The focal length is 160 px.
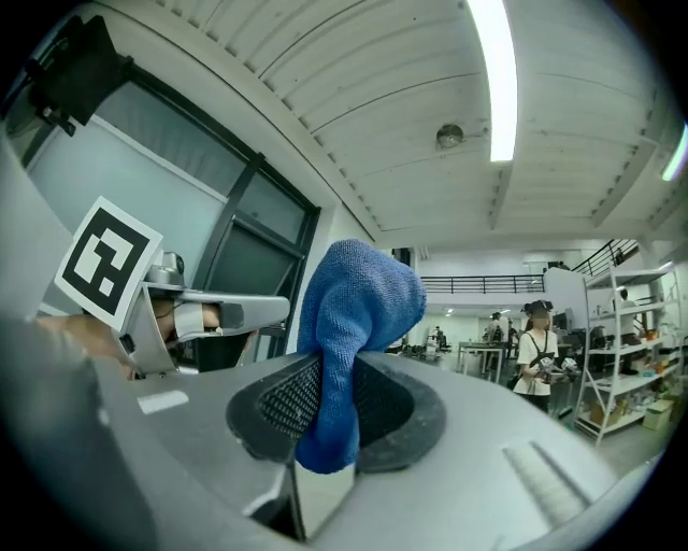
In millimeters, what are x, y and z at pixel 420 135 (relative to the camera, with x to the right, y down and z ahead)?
(649, -1110, 1050)

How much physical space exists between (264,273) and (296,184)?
945 millimetres

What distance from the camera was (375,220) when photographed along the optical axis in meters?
2.32

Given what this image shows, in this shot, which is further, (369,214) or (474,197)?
(369,214)

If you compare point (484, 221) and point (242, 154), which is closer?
point (242, 154)

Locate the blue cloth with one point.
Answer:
(349,329)

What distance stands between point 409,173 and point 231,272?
1892 millimetres

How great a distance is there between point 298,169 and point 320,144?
1.099ft

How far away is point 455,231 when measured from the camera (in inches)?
75.91

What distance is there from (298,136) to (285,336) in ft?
5.92

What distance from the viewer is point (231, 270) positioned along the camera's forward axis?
3.799 feet

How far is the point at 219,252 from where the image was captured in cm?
97.3

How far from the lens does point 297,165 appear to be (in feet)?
4.22

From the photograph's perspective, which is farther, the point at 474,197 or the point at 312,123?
the point at 474,197

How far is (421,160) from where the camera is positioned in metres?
1.28

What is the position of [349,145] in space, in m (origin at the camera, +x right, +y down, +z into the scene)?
(0.064, -1.132, 1.294)

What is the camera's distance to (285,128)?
1045mm

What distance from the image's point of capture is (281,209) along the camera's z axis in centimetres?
158.8
